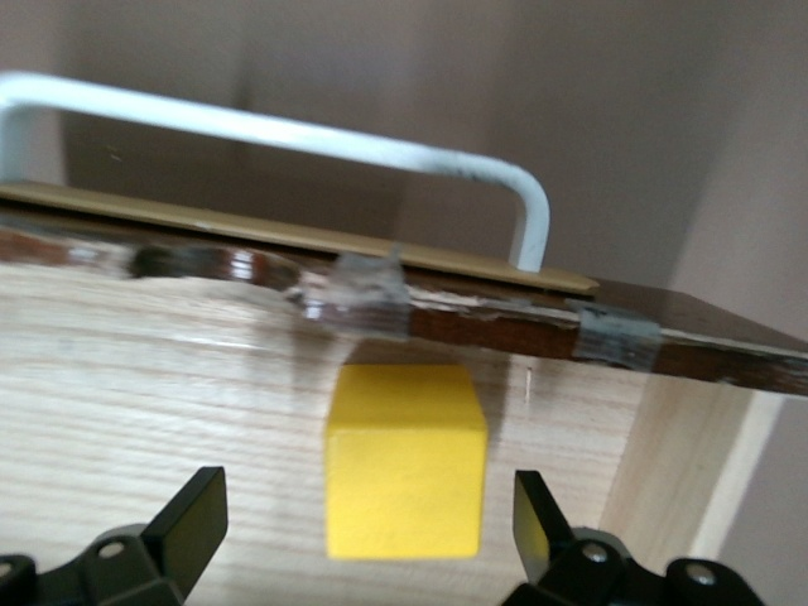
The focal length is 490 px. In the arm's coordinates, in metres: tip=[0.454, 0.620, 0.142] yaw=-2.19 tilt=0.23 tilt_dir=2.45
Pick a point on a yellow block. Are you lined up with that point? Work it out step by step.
Yellow block: pixel (404, 462)
Spot straight below the gripper: (375, 482)
Error right in the image ≈ 0.011 m
Error up in the image ≈ 0.016 m
Image right, in the arm's axes = (cos(yaw), sin(yaw)) = (cos(-2.19), sin(-2.19)) = (-0.580, -0.814)
Image up, in the arm's axes = (-sin(yaw), cos(yaw)) = (0.814, -0.580)
Move = error right × image right + error up × image up = 0.011 × (-0.580, -0.814) + 0.016 × (0.814, -0.580) = (0.007, -0.018) m
Target = tip + move = (0.454, 0.620) + (0.007, -0.018) = (0.461, 0.602) m
Length of the move = √(0.007² + (-0.018)²) = 0.019 m
Lined up (within 0.02 m)? 0.019 < 0.02, so yes
